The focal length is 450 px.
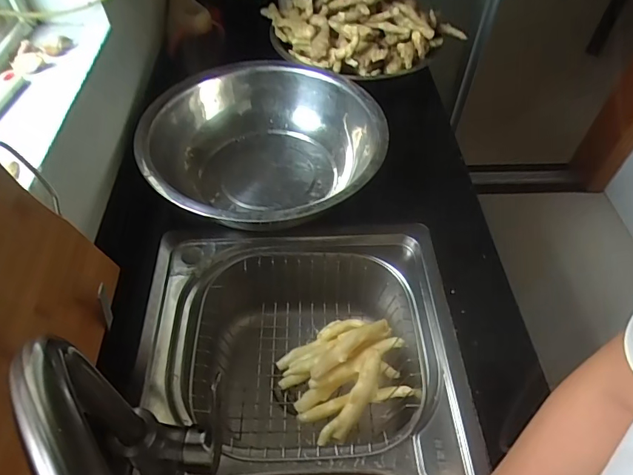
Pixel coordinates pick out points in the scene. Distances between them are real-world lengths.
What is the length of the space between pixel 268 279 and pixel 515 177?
1.455 metres

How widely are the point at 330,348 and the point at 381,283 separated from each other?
0.519ft

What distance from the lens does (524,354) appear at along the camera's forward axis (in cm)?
56.8

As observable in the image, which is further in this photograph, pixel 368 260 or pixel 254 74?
pixel 254 74

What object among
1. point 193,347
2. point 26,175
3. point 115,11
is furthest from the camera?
point 115,11

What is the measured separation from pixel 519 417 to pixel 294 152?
541mm

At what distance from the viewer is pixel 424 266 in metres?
0.658

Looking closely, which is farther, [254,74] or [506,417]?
[254,74]

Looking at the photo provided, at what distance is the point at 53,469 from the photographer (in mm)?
171

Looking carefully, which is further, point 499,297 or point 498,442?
point 499,297

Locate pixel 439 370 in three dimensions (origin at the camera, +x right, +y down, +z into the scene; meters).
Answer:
(0.156, 0.169, 0.573)

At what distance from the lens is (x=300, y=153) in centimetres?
82.3

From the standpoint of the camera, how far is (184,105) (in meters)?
0.752

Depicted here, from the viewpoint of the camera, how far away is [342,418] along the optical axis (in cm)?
59.6

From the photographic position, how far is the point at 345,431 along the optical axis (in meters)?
0.593

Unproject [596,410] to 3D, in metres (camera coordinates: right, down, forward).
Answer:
(0.230, 0.142, 0.371)

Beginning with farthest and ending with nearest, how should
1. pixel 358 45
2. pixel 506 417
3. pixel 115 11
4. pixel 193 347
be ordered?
1. pixel 358 45
2. pixel 115 11
3. pixel 193 347
4. pixel 506 417

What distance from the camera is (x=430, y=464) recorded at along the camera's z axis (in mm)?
511

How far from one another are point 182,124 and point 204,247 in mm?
216

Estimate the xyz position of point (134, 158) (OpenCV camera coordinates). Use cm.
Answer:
(-26.1, -11.3, 64.6)

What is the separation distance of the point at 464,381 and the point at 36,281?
479 mm

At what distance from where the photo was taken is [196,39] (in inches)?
35.88

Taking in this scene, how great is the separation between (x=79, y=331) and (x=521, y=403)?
0.489 m
